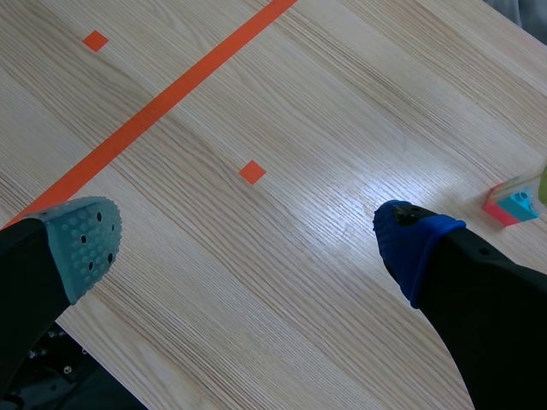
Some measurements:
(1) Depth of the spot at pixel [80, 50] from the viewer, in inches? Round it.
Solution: Roughly 14 inches from the viewpoint.
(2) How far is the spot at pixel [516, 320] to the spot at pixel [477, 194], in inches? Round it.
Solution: That's roughly 14 inches.
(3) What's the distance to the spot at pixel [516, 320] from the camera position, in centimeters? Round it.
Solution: I'd estimate 6 centimeters.
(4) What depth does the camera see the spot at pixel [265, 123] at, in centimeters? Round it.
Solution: Roughly 35 centimeters.
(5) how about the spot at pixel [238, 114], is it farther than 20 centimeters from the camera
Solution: Yes
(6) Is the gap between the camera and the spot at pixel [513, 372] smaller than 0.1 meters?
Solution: Yes
